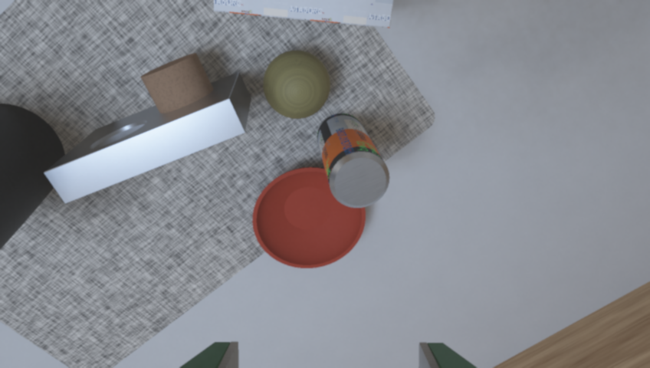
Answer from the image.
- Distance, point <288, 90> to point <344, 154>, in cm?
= 8.6
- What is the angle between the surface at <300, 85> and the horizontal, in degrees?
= 11
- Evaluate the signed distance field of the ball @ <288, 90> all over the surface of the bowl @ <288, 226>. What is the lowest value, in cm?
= 5.6
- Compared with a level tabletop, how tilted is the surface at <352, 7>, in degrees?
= 0
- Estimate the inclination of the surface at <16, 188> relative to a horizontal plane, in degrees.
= 87
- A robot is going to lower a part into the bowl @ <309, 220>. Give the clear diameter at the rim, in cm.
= 11.9
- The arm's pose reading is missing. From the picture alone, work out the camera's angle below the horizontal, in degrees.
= 66
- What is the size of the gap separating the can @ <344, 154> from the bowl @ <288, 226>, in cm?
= 0.6
